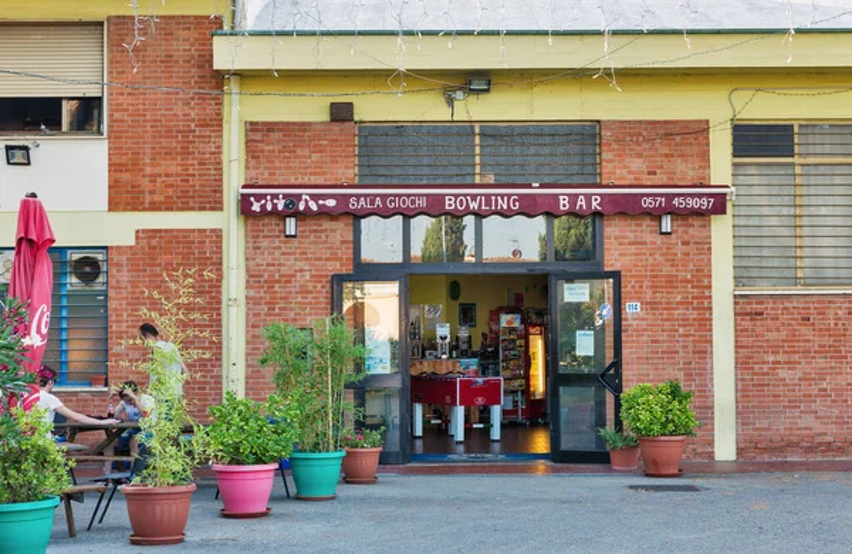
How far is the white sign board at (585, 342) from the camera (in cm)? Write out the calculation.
Edges: (584, 330), (584, 356)
Physical span ≈ 32.1 cm
Apparent span = 356 - 330 = 26 px
Focal length ≈ 1300 px
Distance from the camera = focal length × physical span / apparent span = 1300 × 32.1 / 26 = 1605.0 cm
